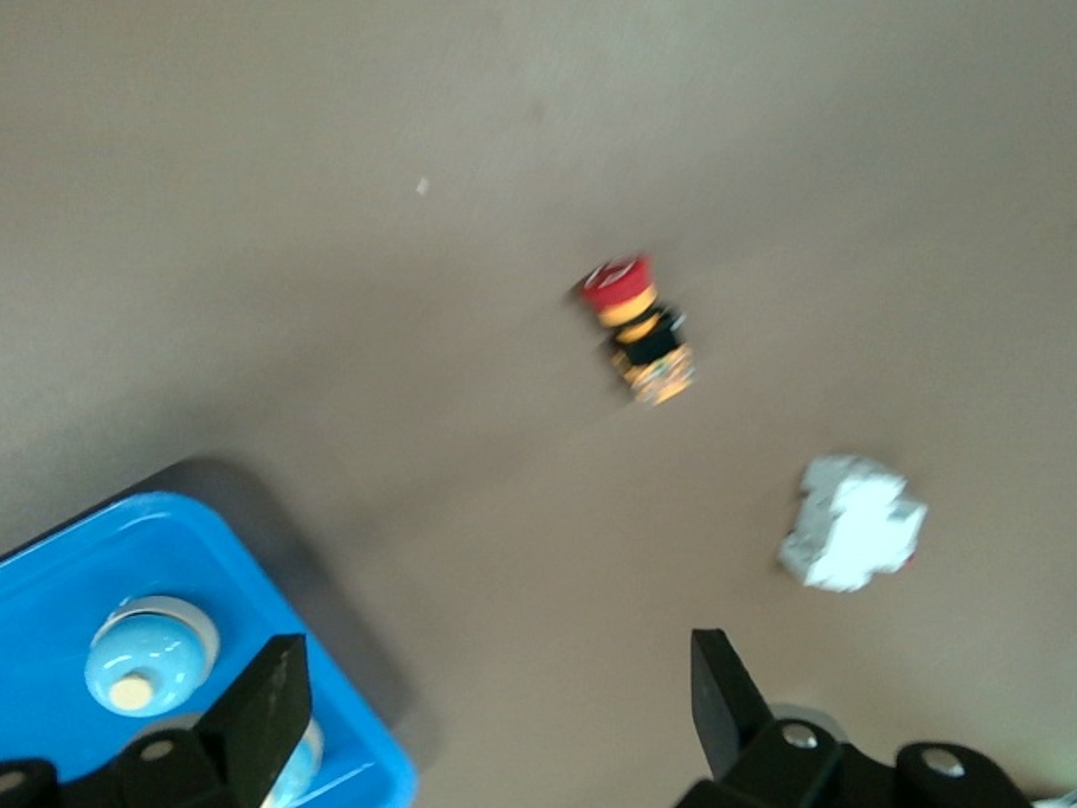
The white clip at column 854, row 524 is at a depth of 40.8 centimeters.
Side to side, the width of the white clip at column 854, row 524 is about 7.6 centimeters.
